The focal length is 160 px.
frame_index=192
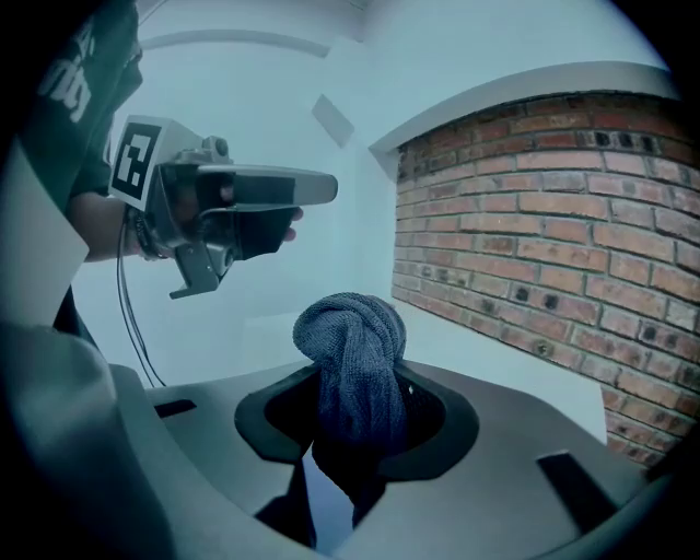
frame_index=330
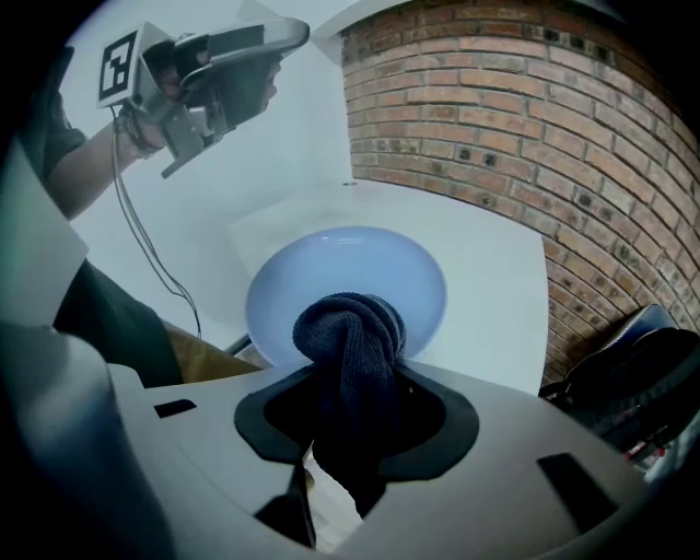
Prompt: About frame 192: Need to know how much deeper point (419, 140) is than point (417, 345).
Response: 0.141 metres

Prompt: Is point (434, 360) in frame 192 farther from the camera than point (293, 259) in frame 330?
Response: Yes

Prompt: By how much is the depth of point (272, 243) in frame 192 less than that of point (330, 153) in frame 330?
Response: 0.463 metres

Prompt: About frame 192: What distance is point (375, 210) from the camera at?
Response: 0.654 metres

